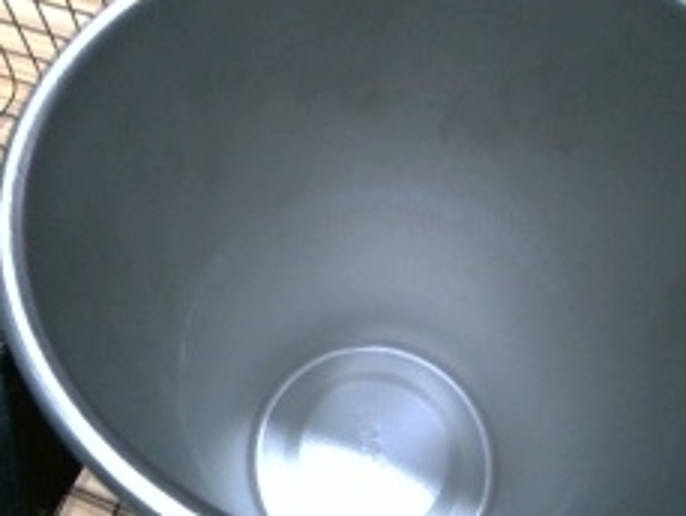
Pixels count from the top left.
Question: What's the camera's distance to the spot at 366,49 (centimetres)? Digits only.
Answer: 10.1

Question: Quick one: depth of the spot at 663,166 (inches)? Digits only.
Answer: 3.6

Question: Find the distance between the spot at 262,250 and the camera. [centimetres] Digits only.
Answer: 12.1

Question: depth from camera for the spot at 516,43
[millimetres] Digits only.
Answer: 97

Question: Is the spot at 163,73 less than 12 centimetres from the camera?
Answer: Yep.

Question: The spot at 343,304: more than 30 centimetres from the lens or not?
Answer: Nope.

